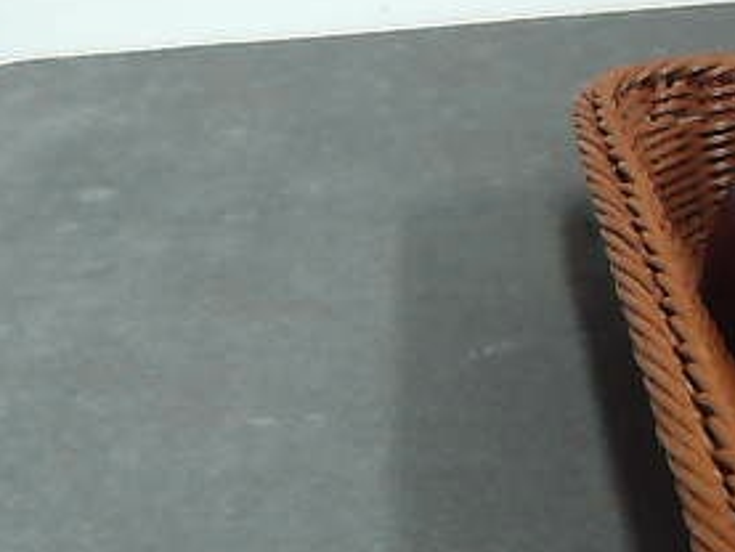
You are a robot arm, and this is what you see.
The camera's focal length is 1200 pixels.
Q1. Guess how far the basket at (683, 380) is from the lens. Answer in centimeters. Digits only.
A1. 26.6

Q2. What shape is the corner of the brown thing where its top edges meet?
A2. The corner is rounded.

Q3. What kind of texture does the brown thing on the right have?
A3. It has a woven, wicker-like texture with a braided, rope-like rim.

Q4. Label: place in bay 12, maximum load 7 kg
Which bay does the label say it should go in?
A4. Bay 12

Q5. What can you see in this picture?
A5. There is part of a brown wicker basket on a grey surface, with a white area beyond it.

